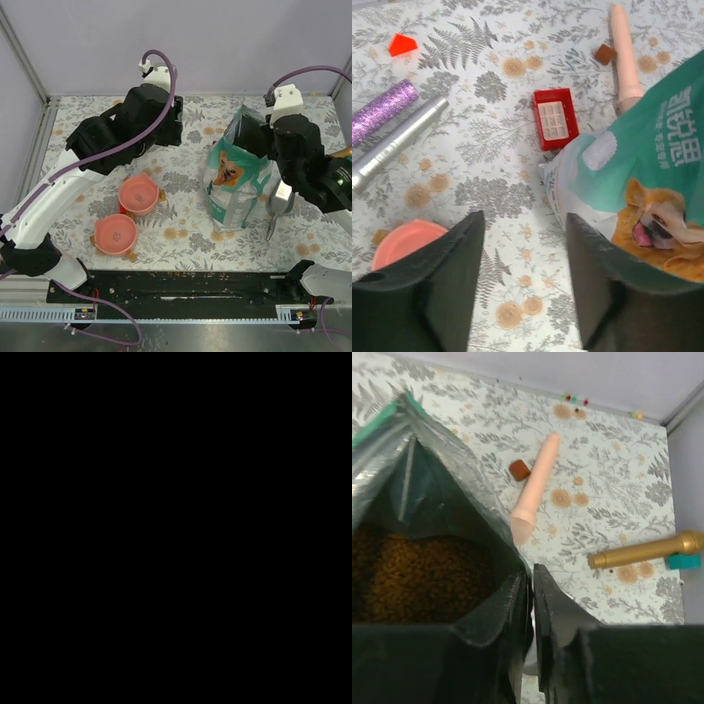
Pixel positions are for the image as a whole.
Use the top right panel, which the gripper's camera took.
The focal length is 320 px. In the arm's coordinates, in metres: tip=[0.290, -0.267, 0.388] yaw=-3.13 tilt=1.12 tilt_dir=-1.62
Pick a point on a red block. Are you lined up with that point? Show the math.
Red block: at (555, 118)
Where the gripper would land if lowered vertically: (496, 244)
Gap right in the picture ≈ 0.099 m
Gap up in the picture ≈ 0.224 m
Picture right, in the arm's axes = (cos(yaw), sin(yaw)) = (cos(-3.13), sin(-3.13)) = (-1.000, -0.012)
Picture up, in the arm's axes = (-sin(yaw), cos(yaw)) = (0.012, -1.000)
Move = gap right * picture right + gap up * picture up = 0.099 * (-1.000, -0.012) + 0.224 * (0.012, -1.000) = (-0.096, -0.225) m
Goal = tip + move = (0.290, -0.267) + (-0.096, -0.225) = (0.194, -0.492) m
Distance to move = sqrt((-0.096)^2 + (-0.225)^2) = 0.245 m
Lined up (within 0.02 m)? 0.245 >= 0.02, so no
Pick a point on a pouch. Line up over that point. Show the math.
Pouch: at (671, 169)
Where the gripper would land if lowered vertically: (496, 244)
Gap right in the picture ≈ 0.126 m
Gap up in the picture ≈ 0.051 m
Picture right, in the arm's axes = (cos(yaw), sin(yaw)) = (cos(-3.13), sin(-3.13)) = (-1.000, -0.012)
Picture up, in the arm's axes = (-sin(yaw), cos(yaw)) = (0.012, -1.000)
Move = gap right * picture right + gap up * picture up = 0.126 * (-1.000, -0.012) + 0.051 * (0.012, -1.000) = (-0.125, -0.053) m
Goal = tip + move = (0.290, -0.267) + (-0.125, -0.053) = (0.165, -0.320) m
Distance to move = sqrt((-0.125)^2 + (-0.053)^2) = 0.136 m
Already lined up (within 0.02 m)? 0.136 >= 0.02, so no
